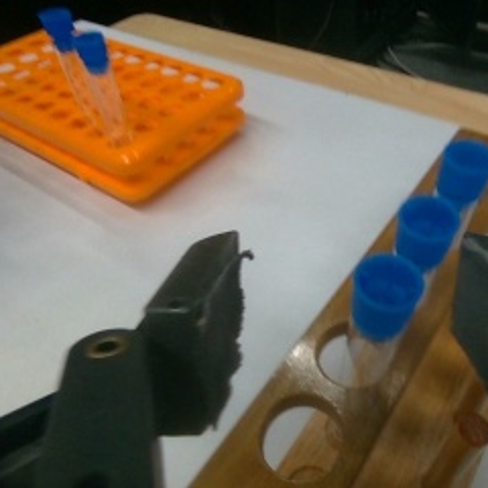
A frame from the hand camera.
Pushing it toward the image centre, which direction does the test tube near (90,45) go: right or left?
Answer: Right
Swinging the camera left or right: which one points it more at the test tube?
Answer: Left
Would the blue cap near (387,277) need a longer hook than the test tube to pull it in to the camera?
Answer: No
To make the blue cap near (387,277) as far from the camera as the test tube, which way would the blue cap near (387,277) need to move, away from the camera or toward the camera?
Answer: Away from the camera
